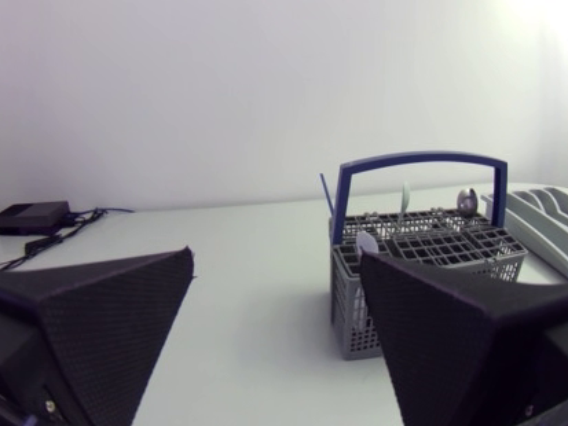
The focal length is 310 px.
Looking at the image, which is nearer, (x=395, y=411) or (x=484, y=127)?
(x=395, y=411)

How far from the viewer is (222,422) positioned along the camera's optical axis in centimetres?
25.1

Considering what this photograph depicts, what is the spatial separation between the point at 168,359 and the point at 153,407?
75mm

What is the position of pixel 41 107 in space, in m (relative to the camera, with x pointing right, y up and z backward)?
(-0.691, 0.272, -0.649)

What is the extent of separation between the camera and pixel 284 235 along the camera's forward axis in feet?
2.075

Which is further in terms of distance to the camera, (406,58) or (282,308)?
(406,58)

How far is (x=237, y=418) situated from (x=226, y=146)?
62.7cm

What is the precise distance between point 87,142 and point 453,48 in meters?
1.056

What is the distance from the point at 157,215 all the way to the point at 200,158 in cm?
18.4

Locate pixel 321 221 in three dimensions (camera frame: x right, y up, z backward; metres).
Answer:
(0.082, -0.020, -0.688)

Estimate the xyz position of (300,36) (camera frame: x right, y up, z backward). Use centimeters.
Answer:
(3.9, 42.5, -66.6)

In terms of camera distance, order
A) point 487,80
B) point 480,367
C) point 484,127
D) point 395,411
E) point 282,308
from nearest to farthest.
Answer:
point 480,367 < point 395,411 < point 282,308 < point 487,80 < point 484,127

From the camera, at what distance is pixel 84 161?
0.724m

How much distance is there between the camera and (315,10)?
0.642m

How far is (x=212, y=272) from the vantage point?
51.4 cm

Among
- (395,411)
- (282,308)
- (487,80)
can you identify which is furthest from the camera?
(487,80)

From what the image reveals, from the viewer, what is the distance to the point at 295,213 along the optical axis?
0.736 meters

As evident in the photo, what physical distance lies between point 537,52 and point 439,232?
987mm

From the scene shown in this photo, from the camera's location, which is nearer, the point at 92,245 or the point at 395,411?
the point at 395,411

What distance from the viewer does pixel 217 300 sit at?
44.3 cm

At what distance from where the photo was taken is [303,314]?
408 mm

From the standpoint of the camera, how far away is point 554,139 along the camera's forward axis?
0.852m

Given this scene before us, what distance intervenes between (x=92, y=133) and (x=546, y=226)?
1.096m
